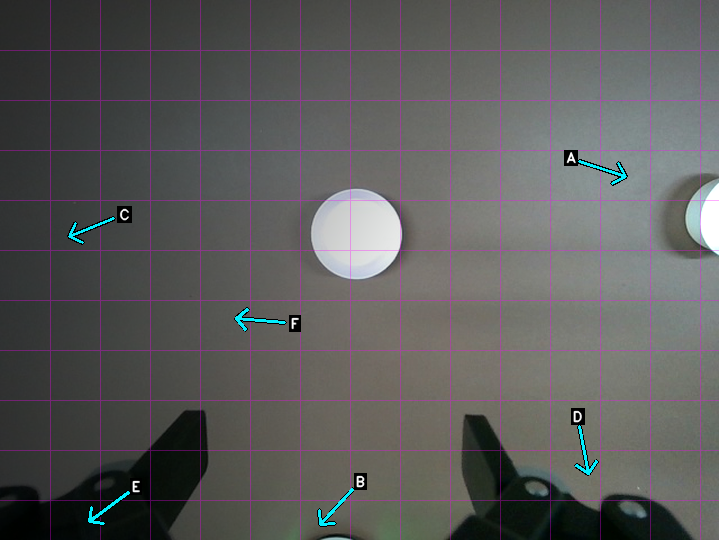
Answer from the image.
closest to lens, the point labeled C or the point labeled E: point labeled E
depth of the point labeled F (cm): 63.4
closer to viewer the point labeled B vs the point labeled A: point labeled A
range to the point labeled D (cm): 66.5
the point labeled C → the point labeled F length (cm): 26.4
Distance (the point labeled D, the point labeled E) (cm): 74.5
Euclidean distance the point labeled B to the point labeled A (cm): 69.0
